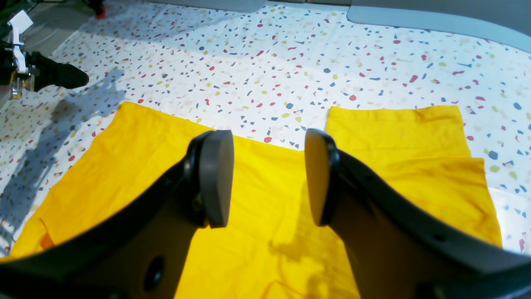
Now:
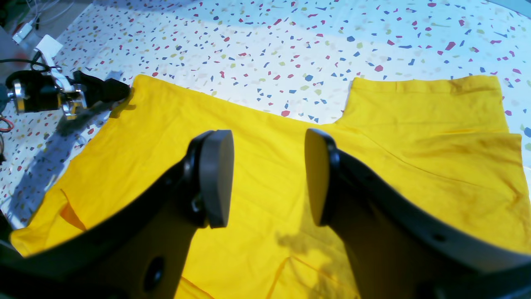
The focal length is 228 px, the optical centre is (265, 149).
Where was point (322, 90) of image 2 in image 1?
[302, 118]
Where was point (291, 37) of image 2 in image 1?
[272, 67]
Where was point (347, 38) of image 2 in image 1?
[324, 70]
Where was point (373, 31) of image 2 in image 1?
[346, 64]
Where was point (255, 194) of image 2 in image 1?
[239, 219]
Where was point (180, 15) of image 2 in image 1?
[166, 44]
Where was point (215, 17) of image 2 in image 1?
[201, 47]
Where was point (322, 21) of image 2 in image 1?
[301, 54]
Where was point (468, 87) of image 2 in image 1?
[430, 115]
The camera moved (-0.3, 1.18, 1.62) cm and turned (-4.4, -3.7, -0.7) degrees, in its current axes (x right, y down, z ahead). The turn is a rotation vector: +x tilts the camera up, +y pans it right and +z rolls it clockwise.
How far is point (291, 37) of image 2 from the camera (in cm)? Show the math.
Same point in image 1: (272, 67)
Lens distortion: small
Without the rotation = (272, 67) rotated by (4.4, 3.7, 0.7) degrees = (288, 46)
Disparity in y = 46 - 37 = 9 px, too small to triangulate
Estimated depth ~ 41.8 cm
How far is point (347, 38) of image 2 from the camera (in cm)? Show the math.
Same point in image 1: (324, 70)
Lens distortion: small
Without the rotation = (324, 70) rotated by (4.4, 3.7, 0.7) degrees = (343, 49)
Disparity in y = 49 - 38 = 11 px
Pixels from centre = 49 - 149 = -100 px
Depth = (focal length * move down - pixels from centre * move ahead) / disparity = (228 * 1.18 - (-100) * 1.62) / 11 = (269.04 - (-162)) / 11 = 431.04 / 11 = 39.2 cm
